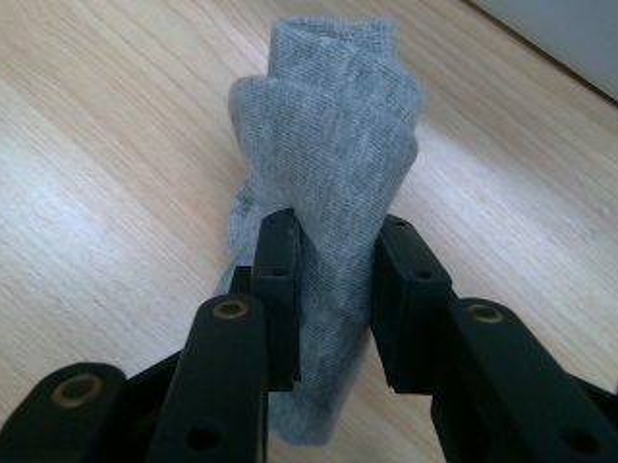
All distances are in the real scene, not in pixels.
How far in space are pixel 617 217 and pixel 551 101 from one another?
0.145 feet

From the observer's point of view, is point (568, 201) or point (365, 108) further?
point (568, 201)

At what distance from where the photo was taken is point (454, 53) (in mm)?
139

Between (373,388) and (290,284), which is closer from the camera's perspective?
(290,284)

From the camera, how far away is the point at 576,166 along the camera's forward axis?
0.141m

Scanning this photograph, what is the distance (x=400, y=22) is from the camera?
138 millimetres

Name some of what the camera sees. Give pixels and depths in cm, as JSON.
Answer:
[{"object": "folded grey cloth", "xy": [331, 145], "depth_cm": 7.5}]

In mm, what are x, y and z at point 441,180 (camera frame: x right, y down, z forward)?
(43, -17, 137)

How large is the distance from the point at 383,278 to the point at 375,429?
0.073 m

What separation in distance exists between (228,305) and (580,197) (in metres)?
0.127

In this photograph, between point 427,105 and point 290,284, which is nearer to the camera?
point 290,284

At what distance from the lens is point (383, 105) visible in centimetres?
7.7

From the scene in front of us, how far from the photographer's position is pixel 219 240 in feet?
0.428

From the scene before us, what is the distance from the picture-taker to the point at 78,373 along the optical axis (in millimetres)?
58

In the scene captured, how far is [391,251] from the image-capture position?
79 millimetres

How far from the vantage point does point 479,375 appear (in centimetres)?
5.8

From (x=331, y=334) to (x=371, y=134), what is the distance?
4.2 cm

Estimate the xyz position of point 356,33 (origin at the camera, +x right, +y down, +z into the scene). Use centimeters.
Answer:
(0.9, -3.7, 7.8)
